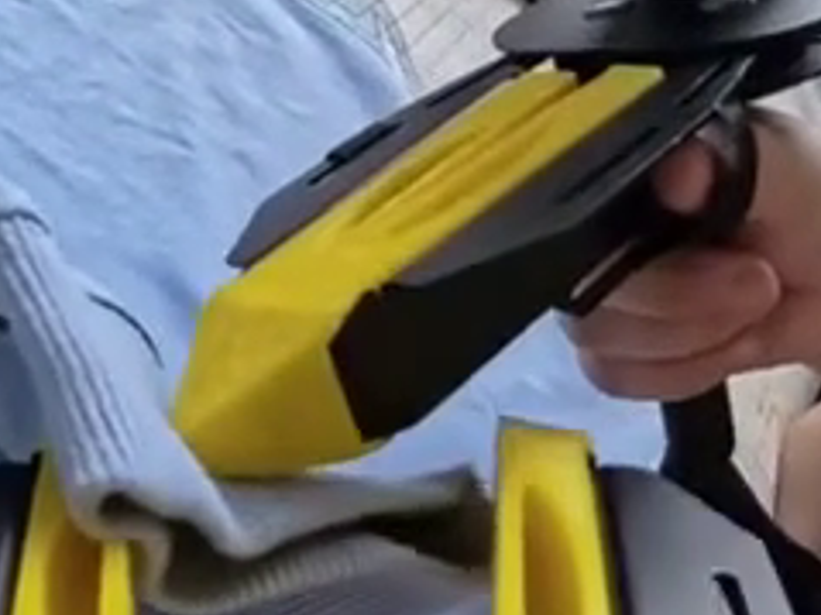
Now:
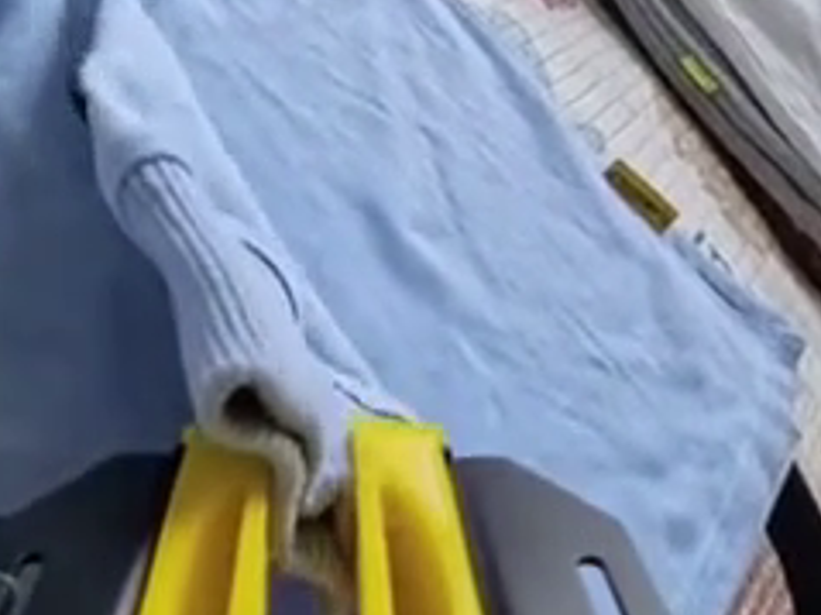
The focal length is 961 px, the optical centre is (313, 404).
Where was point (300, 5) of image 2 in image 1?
[80, 33]
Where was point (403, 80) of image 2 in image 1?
[210, 99]
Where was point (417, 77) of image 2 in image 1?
[229, 89]
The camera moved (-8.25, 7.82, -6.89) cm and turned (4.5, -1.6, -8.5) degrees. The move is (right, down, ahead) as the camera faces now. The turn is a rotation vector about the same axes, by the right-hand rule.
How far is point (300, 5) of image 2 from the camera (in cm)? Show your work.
In image 1: (80, 33)
Lens distortion: too large to triangulate
Depth by eye: about 62.3 cm
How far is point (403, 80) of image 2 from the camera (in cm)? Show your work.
In image 1: (210, 99)
Lens distortion: too large to triangulate
Depth by eye: about 63.4 cm
